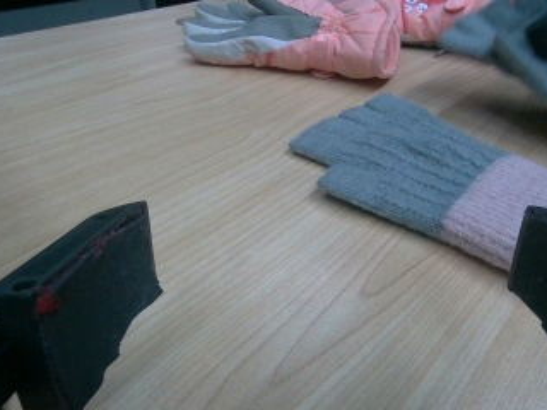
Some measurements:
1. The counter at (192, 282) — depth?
15.7cm
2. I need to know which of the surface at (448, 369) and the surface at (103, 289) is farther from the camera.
the surface at (448, 369)
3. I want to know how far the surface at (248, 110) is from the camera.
27.7cm
